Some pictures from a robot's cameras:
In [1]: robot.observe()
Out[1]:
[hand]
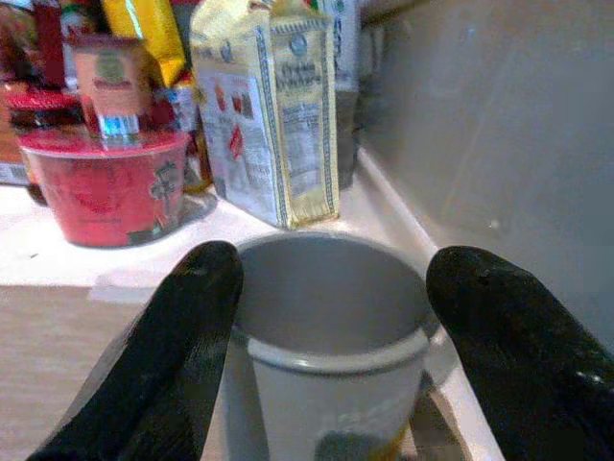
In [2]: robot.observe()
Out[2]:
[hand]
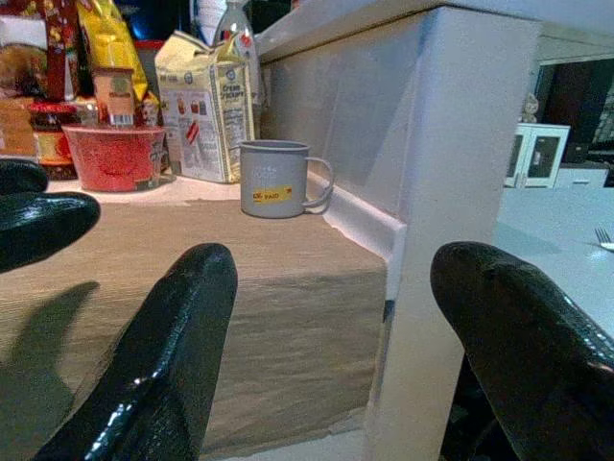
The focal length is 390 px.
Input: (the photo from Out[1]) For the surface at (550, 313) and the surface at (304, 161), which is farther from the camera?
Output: the surface at (304, 161)
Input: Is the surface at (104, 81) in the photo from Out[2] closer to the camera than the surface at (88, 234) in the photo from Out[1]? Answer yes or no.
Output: no
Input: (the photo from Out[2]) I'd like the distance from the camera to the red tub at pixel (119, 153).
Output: 0.504m
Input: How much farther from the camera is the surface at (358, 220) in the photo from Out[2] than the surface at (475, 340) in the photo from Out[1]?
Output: 0.314m
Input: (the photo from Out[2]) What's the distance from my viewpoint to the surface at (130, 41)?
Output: 0.623m
